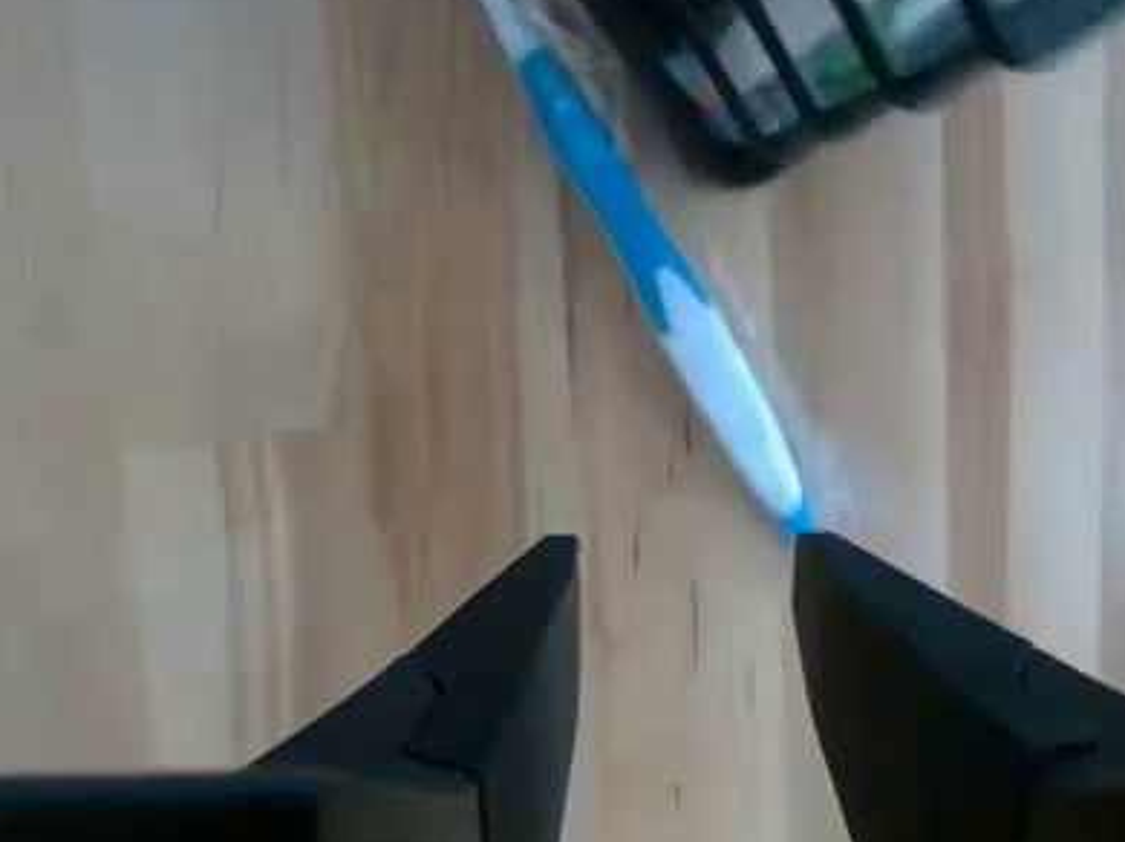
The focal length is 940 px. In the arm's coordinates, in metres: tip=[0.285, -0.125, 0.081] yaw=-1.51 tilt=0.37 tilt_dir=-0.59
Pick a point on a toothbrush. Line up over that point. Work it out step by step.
Toothbrush: at (713, 367)
Where the gripper would land: (568, 467)
Error right in the picture ≈ 0.029 m
Error up in the picture ≈ 0.020 m
Picture right, in the arm's axes = (cos(yaw), sin(yaw)) = (cos(-1.51), sin(-1.51)) = (0.061, -0.998)
Picture up, in the arm's axes = (-sin(yaw), cos(yaw)) = (0.998, 0.061)
Move = error right · picture right + error up · picture up = 0.029 · (0.061, -0.998) + 0.020 · (0.998, 0.061) = (0.022, -0.028) m
New position = tip + move = (0.285, -0.125) + (0.022, -0.028) = (0.307, -0.153) m
Distance to move = √(0.022² + (-0.028)²) = 0.036 m
Lined up before moving (within 0.02 m)? 0.036 ≥ 0.02, so no
